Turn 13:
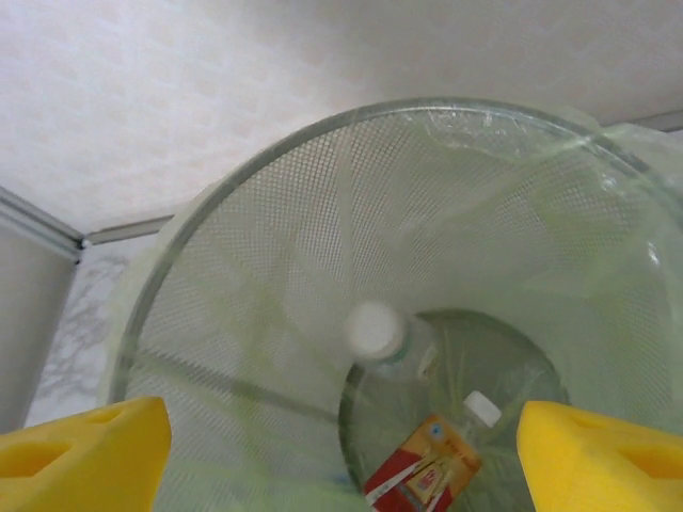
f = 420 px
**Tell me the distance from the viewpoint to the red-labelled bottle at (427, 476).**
About 346 mm

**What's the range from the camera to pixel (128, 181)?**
About 620 mm

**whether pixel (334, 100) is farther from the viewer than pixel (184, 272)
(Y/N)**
Y

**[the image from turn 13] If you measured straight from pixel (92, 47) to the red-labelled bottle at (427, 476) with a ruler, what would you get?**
About 512 mm

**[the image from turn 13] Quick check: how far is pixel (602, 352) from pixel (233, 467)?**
About 235 mm

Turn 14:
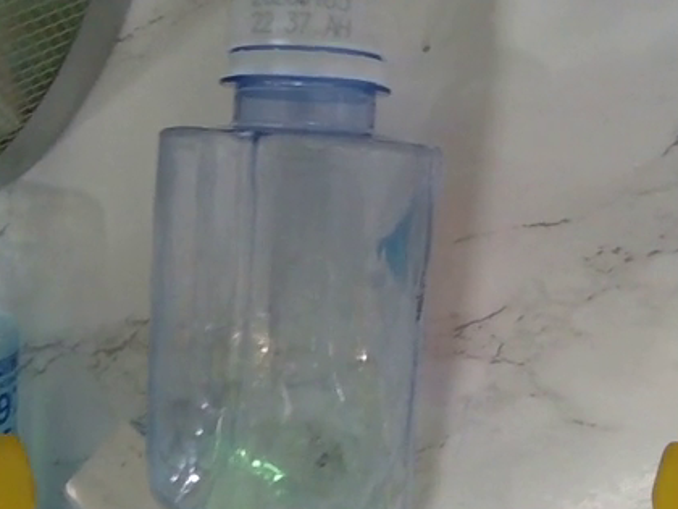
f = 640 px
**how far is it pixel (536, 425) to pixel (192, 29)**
About 128 mm

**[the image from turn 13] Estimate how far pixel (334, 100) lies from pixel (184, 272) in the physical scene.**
About 315 mm

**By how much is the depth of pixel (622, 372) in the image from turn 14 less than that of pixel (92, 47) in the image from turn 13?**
278 mm

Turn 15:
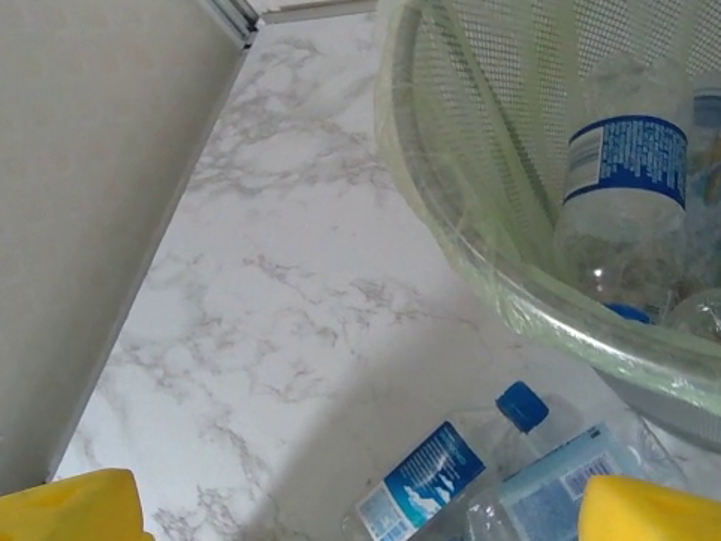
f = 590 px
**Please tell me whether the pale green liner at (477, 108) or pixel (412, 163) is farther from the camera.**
The pale green liner at (477, 108)

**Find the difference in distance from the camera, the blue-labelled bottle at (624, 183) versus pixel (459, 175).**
About 85 mm

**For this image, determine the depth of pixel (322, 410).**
About 505 mm

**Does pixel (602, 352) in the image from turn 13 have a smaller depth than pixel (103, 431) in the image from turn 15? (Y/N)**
Y

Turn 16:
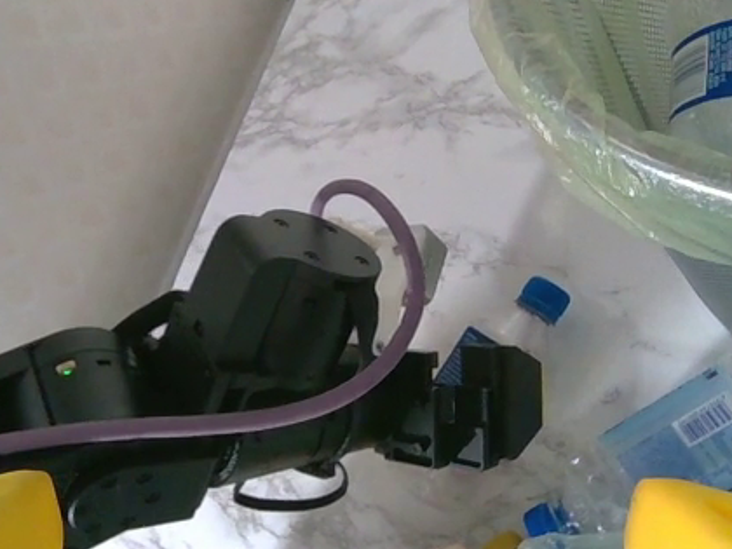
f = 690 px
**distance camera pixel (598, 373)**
About 456 mm

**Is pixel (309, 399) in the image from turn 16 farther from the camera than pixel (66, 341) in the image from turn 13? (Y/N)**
N

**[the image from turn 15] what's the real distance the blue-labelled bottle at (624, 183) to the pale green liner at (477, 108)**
About 77 mm

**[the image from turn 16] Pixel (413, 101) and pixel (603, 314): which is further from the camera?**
Pixel (413, 101)

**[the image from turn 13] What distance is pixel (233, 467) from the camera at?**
About 250 mm

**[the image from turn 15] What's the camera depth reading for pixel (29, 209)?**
About 640 mm

